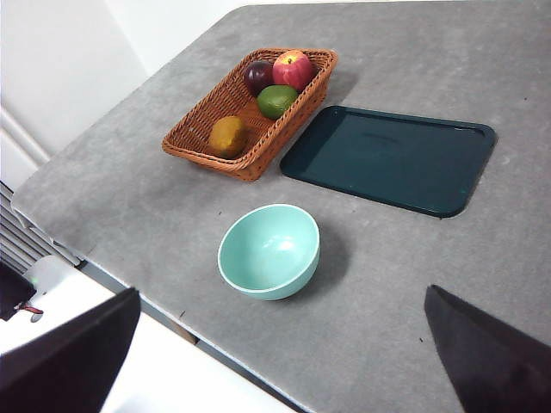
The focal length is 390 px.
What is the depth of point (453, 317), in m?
0.104
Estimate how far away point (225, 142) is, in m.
0.601
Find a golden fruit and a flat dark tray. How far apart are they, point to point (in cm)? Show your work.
Golden fruit: at (226, 134), depth: about 60.4 cm
Flat dark tray: at (388, 157), depth: about 54.1 cm
Difference in the image plane: about 23.8 cm
Depth difference = 60.4 - 54.1 = 6.3 cm
Distance = sqrt(difference in the image plane^2 + depth difference^2) = sqrt(23.8^2 + 6.3^2) = 24.6 cm
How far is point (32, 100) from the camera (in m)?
1.357
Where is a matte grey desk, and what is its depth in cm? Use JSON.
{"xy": [481, 259], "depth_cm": 41.0}
